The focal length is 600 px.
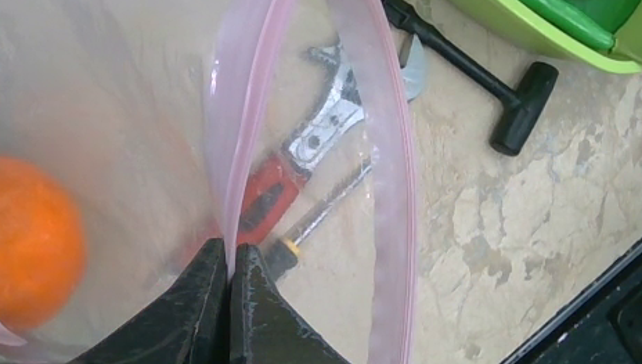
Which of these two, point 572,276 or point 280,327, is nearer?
point 280,327

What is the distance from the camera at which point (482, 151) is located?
0.465m

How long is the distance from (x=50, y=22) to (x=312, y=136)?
0.583ft

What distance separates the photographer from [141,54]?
0.343 metres

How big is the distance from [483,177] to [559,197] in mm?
75

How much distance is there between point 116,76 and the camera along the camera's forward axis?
1.115 feet

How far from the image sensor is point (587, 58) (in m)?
0.400

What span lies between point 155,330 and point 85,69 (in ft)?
0.939

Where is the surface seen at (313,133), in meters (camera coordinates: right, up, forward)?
(-0.006, 0.033, 0.401)

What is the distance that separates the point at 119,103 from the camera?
1.123 ft

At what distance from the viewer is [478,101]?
46.0cm

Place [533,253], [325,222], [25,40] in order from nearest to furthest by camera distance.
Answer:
1. [25,40]
2. [325,222]
3. [533,253]

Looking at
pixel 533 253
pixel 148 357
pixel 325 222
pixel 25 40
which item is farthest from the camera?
pixel 533 253

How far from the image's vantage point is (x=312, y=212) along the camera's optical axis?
16.24 inches

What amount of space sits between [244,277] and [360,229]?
0.319 m

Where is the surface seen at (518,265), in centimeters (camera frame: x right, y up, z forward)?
(15.2, -6.4, 48.6)

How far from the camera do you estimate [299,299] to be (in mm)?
414

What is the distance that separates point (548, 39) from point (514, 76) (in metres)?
0.081

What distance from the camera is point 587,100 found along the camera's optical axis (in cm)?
50.2

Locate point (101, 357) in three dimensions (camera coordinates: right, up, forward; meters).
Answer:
(-0.028, -0.023, 0.076)

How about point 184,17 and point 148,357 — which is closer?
point 148,357
